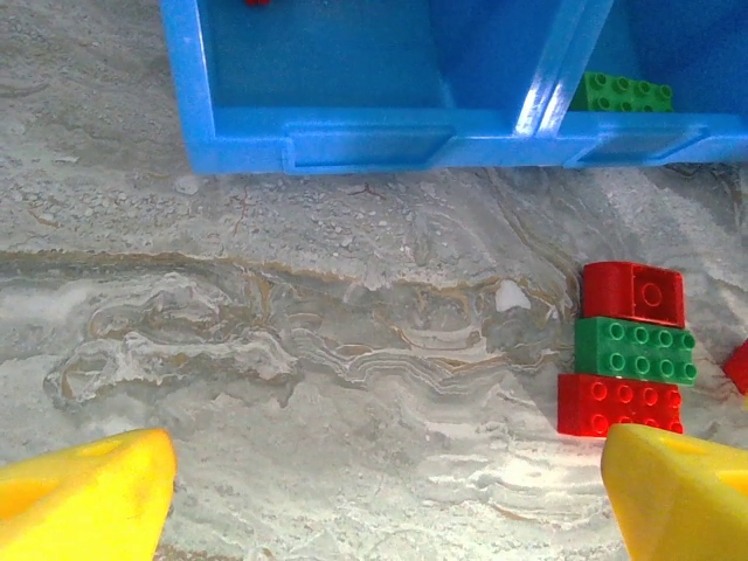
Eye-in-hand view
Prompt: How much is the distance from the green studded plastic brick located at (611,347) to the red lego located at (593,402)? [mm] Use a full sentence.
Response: The vector from the green studded plastic brick located at (611,347) to the red lego located at (593,402) has a length of 32 mm.

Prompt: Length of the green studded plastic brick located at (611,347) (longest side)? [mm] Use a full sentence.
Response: The overall length of the green studded plastic brick located at (611,347) works out to 66 mm.

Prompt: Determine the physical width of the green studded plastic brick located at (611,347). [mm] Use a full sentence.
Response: The green studded plastic brick located at (611,347) measures 30 mm across.

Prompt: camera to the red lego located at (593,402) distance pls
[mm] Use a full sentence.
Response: The estimated depth of the red lego located at (593,402) from the camera is 234 mm.

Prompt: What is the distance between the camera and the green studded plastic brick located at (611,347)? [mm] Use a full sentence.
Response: The green studded plastic brick located at (611,347) is at a depth of 244 mm.

